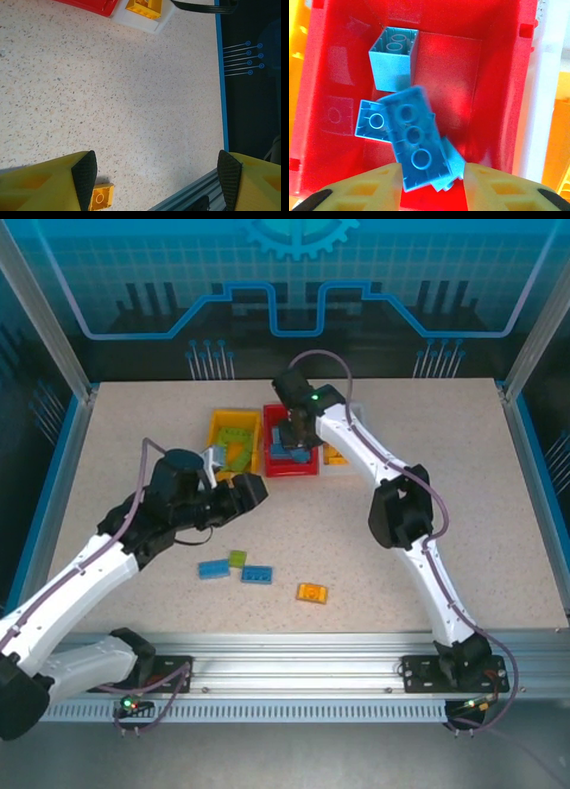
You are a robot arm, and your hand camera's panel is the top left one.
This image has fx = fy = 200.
Query: Estimate the distance from the fingertips to the white bin at x=150, y=23. In inches, please.
Result: 13.2 inches
